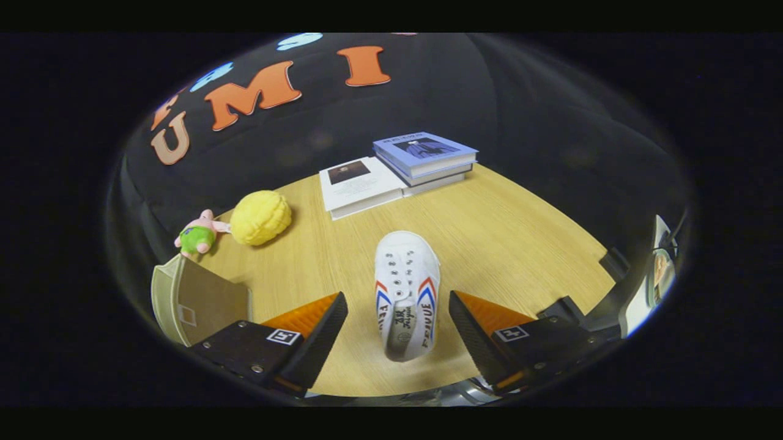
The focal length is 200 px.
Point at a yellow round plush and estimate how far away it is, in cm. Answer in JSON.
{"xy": [261, 217], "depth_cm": 32.8}
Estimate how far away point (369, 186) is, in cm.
42.0
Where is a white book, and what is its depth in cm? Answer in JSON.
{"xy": [358, 183], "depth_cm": 43.8}
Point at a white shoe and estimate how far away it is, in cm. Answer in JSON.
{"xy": [407, 293], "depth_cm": 18.8}
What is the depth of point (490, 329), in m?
0.085
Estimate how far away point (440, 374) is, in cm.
16.4
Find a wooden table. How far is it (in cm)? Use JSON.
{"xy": [520, 238], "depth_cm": 29.6}
